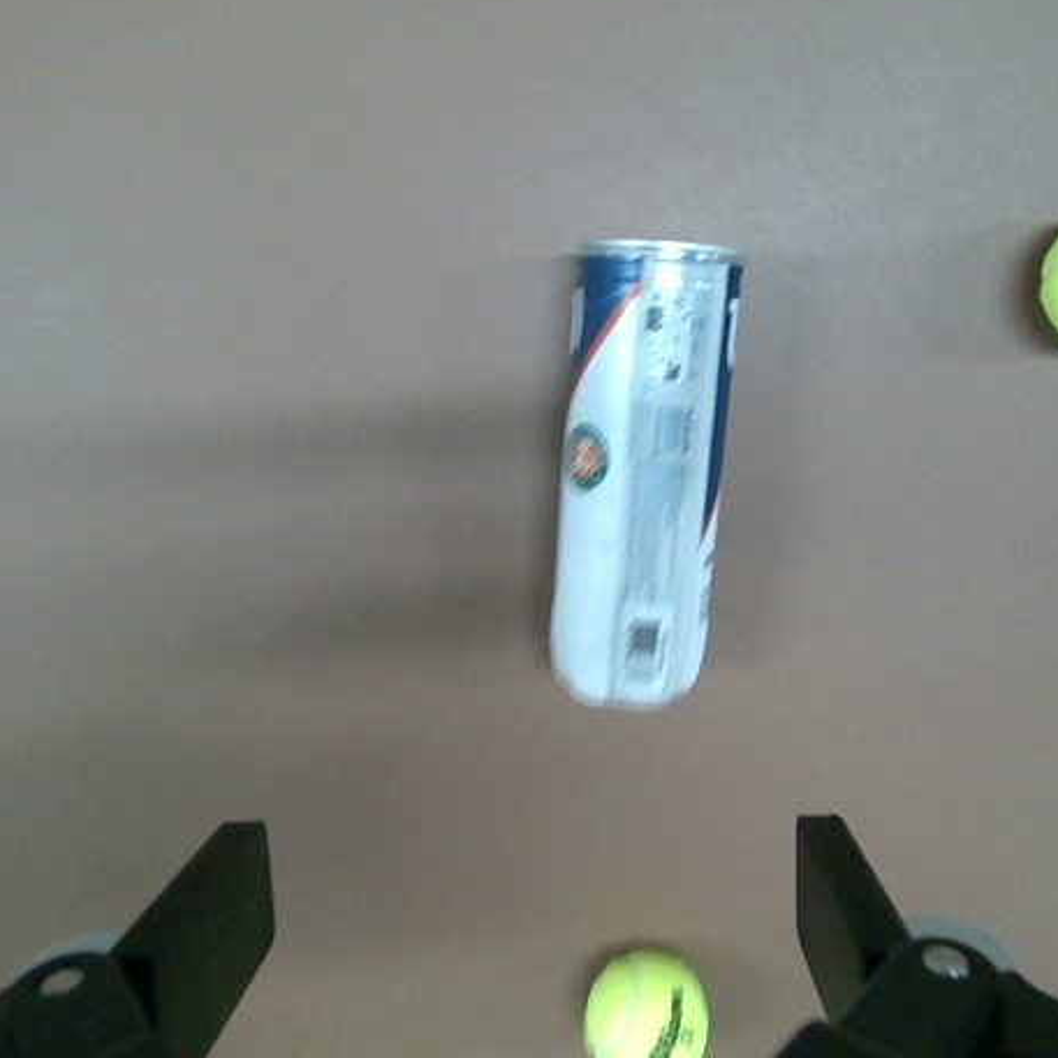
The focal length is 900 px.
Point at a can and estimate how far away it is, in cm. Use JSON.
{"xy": [651, 346], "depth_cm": 37.9}
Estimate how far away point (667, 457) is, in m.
0.389
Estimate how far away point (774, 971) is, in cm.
52.6
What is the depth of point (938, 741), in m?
0.492
